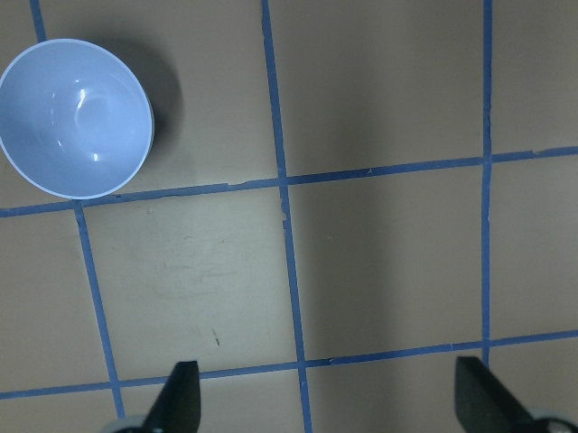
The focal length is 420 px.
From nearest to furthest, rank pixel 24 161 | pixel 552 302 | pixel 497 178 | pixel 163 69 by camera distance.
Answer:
1. pixel 24 161
2. pixel 163 69
3. pixel 497 178
4. pixel 552 302

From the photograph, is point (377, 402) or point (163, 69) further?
point (377, 402)

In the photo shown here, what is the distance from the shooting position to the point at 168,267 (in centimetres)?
50.8

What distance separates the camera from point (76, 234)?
496 millimetres

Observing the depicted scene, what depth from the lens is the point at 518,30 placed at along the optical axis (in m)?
0.464

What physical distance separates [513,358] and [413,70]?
39.1 centimetres

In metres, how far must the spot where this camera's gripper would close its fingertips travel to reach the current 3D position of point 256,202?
0.347

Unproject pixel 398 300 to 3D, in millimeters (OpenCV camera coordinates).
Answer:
(135, 104, 527)

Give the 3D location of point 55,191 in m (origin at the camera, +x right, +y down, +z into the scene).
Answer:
(-0.238, -0.027, 0.423)

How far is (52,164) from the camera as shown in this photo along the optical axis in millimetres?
445

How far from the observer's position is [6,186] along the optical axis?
0.481 metres

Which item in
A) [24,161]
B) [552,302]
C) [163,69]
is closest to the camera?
[24,161]

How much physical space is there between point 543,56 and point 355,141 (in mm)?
231

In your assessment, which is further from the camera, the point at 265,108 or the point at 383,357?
the point at 383,357

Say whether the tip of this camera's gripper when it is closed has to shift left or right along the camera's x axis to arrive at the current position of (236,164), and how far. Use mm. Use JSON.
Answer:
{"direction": "left", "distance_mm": 76}

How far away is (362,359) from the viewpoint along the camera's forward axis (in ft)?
1.778

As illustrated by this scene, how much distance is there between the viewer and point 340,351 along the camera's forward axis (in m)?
0.538

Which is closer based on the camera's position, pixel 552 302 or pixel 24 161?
pixel 24 161

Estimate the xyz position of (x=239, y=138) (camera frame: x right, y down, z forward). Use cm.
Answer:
(-5.9, -9.1, 47.9)

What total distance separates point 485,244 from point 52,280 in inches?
20.85

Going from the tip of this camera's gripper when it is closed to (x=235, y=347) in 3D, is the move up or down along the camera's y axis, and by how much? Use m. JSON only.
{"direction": "down", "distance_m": 0.108}

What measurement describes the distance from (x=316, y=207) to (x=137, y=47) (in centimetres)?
26.5

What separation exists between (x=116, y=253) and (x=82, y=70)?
0.208m

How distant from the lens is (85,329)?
521 millimetres

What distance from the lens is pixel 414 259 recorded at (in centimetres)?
51.6

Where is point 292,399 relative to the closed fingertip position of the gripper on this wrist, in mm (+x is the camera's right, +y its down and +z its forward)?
(-11, 181, 390)

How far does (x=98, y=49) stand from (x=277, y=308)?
344mm
